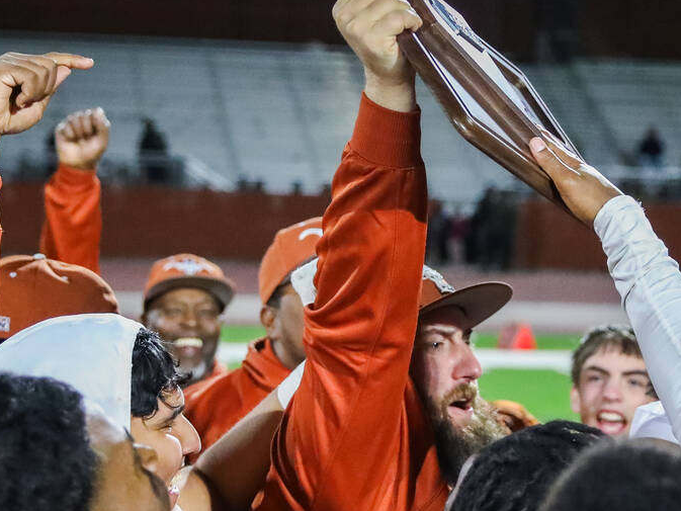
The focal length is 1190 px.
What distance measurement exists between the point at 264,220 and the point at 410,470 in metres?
21.2

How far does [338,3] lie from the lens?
245 cm

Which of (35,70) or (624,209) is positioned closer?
(624,209)

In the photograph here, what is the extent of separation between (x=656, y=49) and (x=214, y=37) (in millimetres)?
13146

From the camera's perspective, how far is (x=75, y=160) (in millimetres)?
4913

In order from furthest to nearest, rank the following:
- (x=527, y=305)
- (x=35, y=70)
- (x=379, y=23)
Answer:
(x=527, y=305), (x=35, y=70), (x=379, y=23)

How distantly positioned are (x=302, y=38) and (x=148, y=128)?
9.91 m

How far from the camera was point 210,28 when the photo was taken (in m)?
34.2

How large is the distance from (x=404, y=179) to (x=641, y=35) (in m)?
34.9

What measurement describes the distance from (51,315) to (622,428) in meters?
2.22

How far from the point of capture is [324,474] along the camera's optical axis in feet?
8.52

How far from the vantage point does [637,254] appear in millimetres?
2480

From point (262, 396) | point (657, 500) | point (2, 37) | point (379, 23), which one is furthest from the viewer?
point (2, 37)

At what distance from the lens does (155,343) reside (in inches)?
98.6

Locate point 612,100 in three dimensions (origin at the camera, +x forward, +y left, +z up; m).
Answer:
(33.39, -7.55, 4.29)

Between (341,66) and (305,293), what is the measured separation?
30480mm

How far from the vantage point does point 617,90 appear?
33966 mm

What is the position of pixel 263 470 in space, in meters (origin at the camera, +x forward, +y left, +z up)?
(2.83, 0.18, -0.51)

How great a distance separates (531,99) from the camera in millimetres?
2877

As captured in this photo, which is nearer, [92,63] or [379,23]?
[379,23]

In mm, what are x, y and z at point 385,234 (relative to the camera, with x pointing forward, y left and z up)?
(2506, -93, 44)

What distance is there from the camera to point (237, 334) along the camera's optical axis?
15769 millimetres
